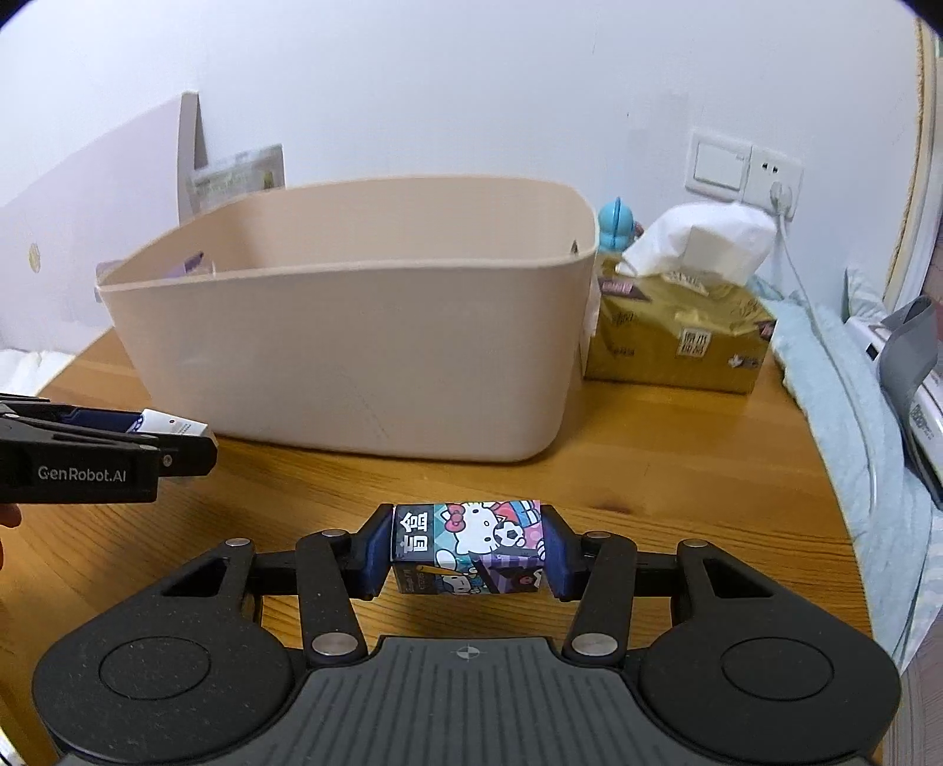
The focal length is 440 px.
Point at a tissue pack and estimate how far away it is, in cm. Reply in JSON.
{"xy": [685, 328], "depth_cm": 24.9}
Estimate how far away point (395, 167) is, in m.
0.556
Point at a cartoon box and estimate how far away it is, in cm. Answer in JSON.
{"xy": [460, 549], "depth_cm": 11.9}
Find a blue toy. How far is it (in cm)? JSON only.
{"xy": [617, 224], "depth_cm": 45.8}
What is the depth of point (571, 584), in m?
0.092
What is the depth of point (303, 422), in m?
0.223
